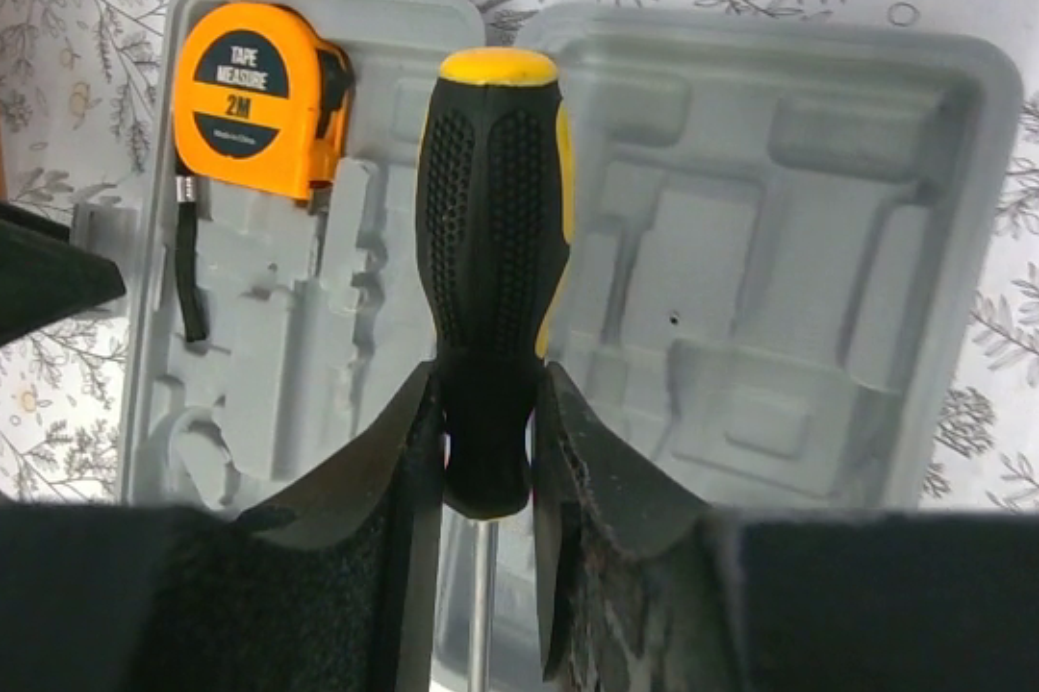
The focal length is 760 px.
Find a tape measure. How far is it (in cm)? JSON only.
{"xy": [262, 85], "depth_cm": 23.3}
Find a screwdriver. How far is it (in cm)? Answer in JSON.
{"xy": [493, 210], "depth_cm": 11.4}
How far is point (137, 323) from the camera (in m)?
0.267
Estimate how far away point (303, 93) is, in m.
0.227
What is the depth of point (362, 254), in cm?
23.4
